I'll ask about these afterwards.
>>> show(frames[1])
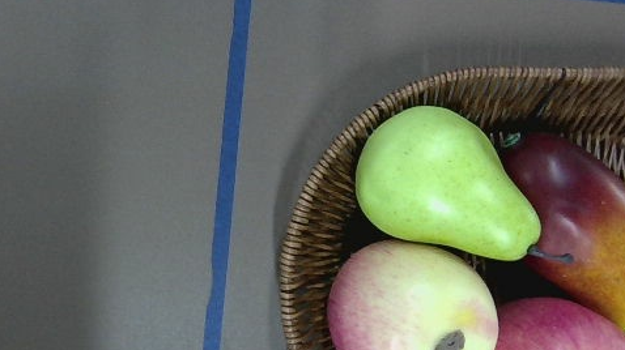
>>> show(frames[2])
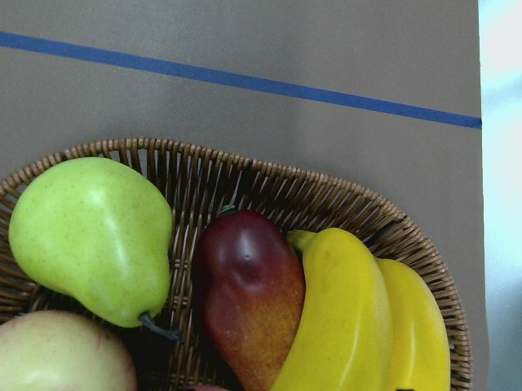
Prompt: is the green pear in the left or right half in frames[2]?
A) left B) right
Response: A)

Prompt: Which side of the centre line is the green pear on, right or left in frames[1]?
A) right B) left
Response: A)

